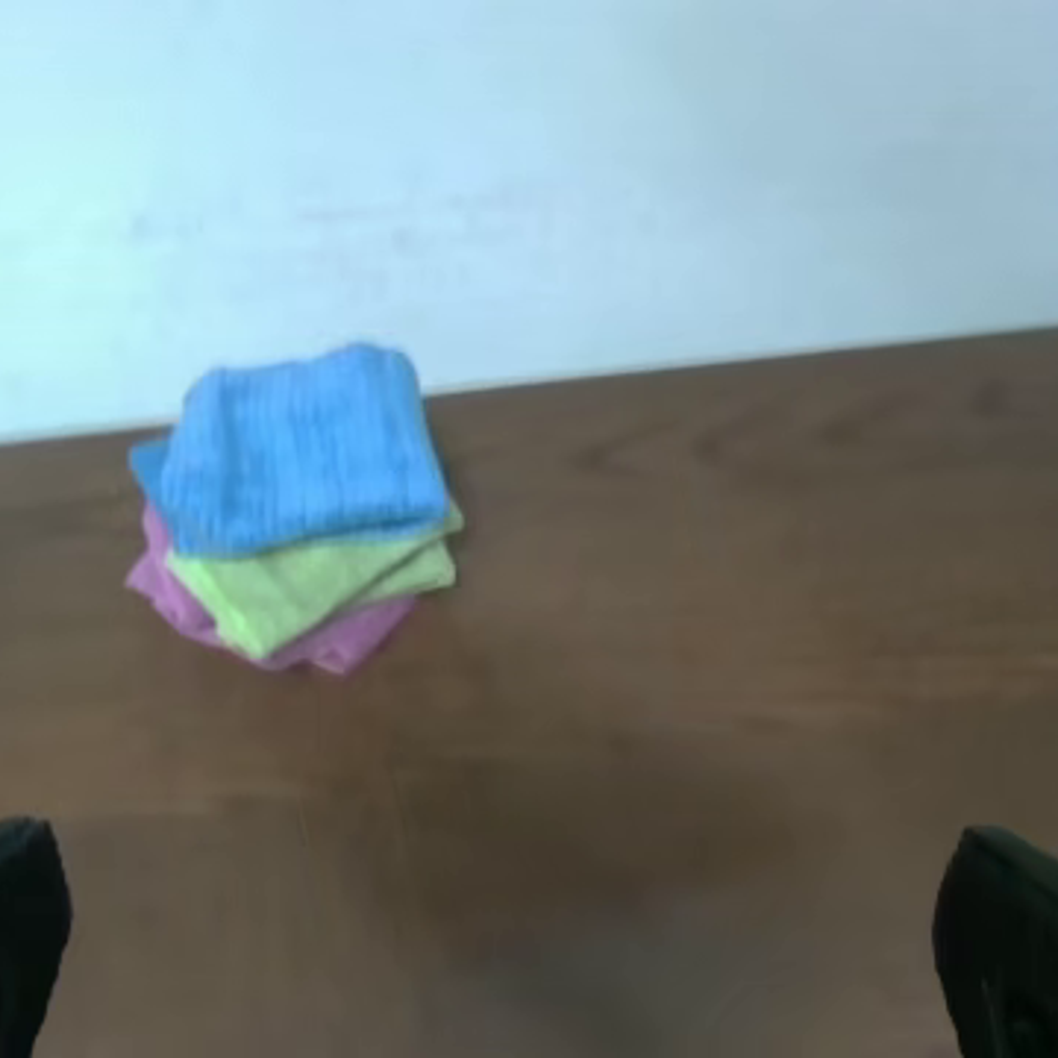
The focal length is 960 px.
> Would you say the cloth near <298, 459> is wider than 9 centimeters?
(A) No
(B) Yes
B
